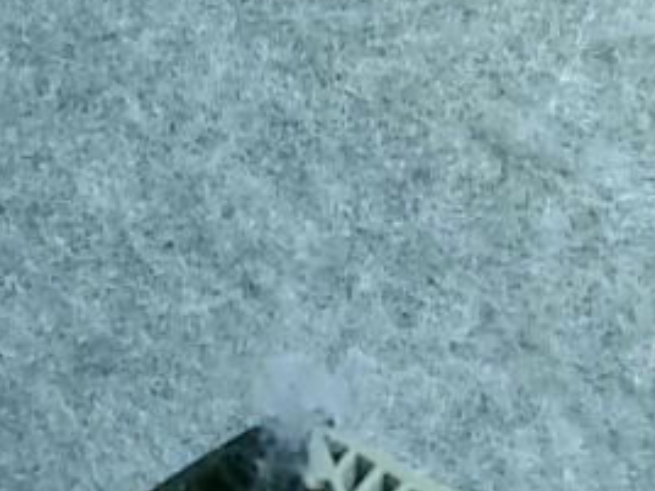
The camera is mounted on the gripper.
**Question:** Say how far the carpet at pixel 560,57 is from the spot at pixel 270,279. Use a full sentence.
**Answer:** Between the carpet at pixel 560,57 and the spot at pixel 270,279, the distance is 6.0 cm.

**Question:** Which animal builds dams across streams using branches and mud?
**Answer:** A beaver

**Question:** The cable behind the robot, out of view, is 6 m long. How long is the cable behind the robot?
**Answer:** 6 m

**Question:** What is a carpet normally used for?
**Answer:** It covers a floor to make it softer and warmer underfoot.

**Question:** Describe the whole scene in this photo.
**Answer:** A fuzzy, mottled grey-blue surface that looks like carpet fills most of the view. At the bottom edge are a dark shape and a pale slotted one, probably the gripper's fingers, with a blurry whitish patch where they meet.

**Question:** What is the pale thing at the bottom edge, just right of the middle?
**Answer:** Probably a gripper finger with slots

